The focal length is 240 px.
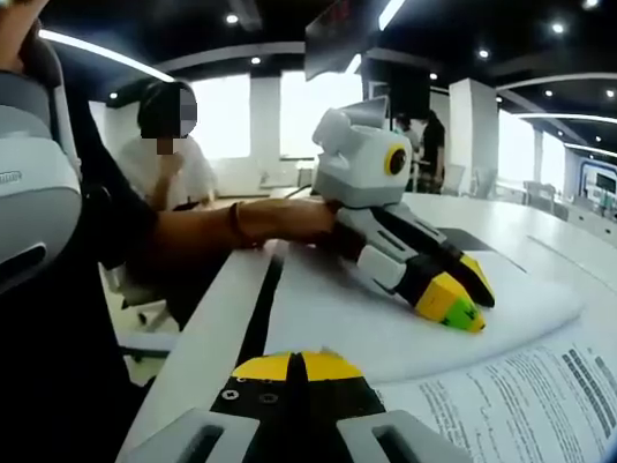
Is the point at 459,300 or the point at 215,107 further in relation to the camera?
the point at 215,107

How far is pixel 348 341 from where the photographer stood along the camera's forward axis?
142 millimetres

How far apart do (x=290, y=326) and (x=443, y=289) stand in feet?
0.347

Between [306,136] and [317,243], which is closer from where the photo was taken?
[317,243]

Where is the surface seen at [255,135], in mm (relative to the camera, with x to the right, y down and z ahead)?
(-988, -1825, 4306)

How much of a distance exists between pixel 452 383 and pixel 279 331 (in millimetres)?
114

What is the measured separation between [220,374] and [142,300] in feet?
3.419

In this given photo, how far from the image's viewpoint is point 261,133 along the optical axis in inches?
169.15

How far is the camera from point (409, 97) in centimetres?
168.0

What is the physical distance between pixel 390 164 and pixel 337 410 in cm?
18.1

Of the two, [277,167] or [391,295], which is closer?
[391,295]

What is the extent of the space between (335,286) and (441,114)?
202.28 inches

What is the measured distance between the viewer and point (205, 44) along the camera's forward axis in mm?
2740

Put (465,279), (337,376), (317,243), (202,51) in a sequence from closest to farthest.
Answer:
(337,376) → (465,279) → (317,243) → (202,51)

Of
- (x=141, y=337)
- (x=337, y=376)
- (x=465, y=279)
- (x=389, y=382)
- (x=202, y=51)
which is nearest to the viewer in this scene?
(x=337, y=376)

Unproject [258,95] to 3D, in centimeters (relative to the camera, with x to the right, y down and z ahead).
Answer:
(-90.8, -259.4, 405.0)

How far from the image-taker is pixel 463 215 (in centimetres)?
52.2

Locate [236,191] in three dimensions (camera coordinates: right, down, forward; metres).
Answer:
(-1.387, -0.794, 4.576)

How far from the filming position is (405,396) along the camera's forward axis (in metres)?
0.098

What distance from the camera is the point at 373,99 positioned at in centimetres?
85.5

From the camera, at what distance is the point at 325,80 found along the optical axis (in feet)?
13.009

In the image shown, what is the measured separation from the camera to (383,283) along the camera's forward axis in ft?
0.547

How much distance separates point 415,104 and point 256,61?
124.82 inches
